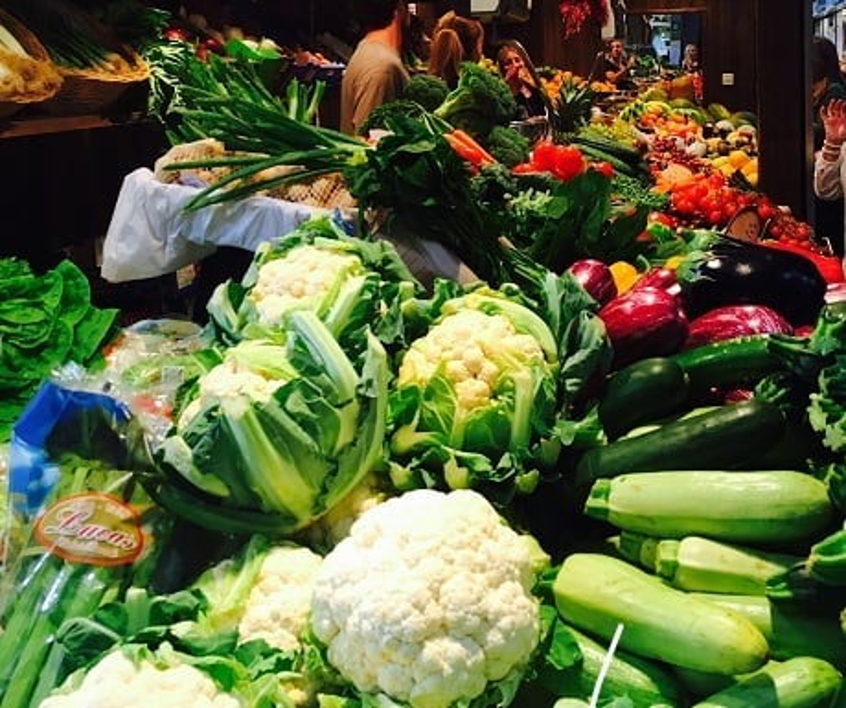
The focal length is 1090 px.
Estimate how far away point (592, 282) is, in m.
2.299
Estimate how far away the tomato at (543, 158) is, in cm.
422.7
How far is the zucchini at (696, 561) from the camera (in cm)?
151.8
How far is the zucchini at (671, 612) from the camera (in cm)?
143.7
